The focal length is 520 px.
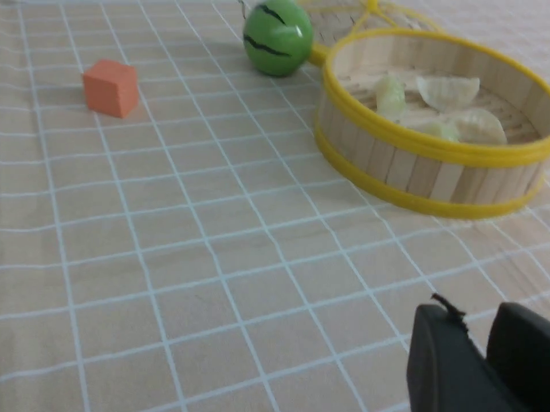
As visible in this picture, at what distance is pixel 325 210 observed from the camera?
42.0 cm

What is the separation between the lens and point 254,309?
335 mm

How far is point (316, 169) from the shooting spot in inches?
18.12

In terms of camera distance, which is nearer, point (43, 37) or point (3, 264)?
point (3, 264)

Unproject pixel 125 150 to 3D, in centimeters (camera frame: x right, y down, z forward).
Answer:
(-12.9, -4.7, 44.4)

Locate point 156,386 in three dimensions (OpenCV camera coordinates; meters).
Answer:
(-0.066, 0.100, 0.285)

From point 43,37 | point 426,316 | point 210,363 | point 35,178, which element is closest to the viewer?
point 426,316

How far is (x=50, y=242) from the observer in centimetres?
35.5

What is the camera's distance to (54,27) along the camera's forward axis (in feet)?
1.99

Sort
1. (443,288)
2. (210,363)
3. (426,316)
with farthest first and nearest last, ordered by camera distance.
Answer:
(443,288) → (210,363) → (426,316)

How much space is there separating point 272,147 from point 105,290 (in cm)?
21.2

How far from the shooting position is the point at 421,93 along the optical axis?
0.51 metres

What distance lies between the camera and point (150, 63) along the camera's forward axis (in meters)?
0.57

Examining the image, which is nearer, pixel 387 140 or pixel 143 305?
pixel 143 305

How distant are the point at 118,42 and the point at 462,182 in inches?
16.19

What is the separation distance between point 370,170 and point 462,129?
9.8 cm

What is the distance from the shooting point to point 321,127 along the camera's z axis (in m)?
0.48

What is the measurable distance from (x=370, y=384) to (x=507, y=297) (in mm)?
137

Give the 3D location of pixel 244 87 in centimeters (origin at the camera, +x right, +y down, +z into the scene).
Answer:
(-3.2, -12.7, 55.6)

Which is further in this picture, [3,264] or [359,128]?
[359,128]

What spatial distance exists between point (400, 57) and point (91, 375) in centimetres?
44.7

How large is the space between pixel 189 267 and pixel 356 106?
0.620 feet

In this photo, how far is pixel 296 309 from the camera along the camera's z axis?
33.9cm
